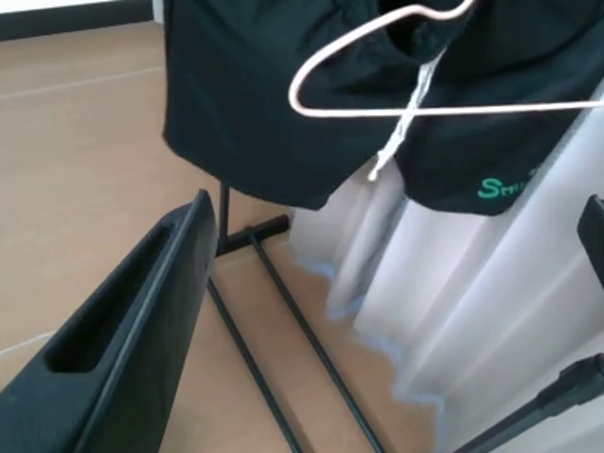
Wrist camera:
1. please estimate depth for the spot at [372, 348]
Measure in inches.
50.2
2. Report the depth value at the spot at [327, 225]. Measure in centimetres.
126.9
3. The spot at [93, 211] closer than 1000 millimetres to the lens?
no
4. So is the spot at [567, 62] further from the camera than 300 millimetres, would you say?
yes
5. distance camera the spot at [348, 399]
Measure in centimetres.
117.2
